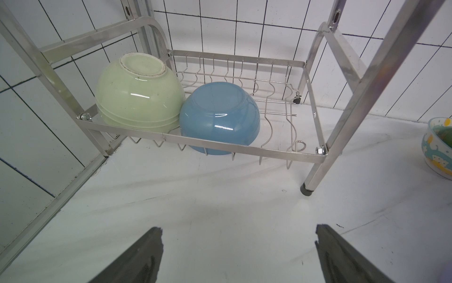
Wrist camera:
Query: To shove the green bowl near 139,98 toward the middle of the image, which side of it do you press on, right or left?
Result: left
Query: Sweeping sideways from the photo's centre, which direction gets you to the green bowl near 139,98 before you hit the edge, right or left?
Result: left
